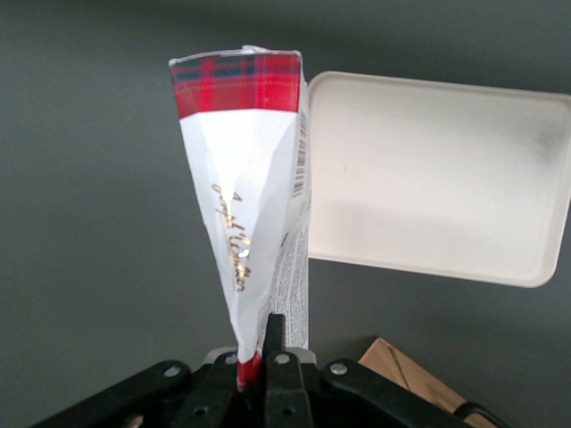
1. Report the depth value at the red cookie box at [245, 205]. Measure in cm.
It's roughly 10 cm from the lens.
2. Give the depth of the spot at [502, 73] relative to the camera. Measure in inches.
The camera is 19 in from the spot at [502, 73].
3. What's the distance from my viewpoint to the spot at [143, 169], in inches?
Somewhere near 21 in.
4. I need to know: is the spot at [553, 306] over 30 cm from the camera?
yes
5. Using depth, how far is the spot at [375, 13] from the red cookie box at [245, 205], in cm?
Around 49 cm, point to point.
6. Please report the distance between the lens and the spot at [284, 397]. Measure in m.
Maybe 0.09 m.
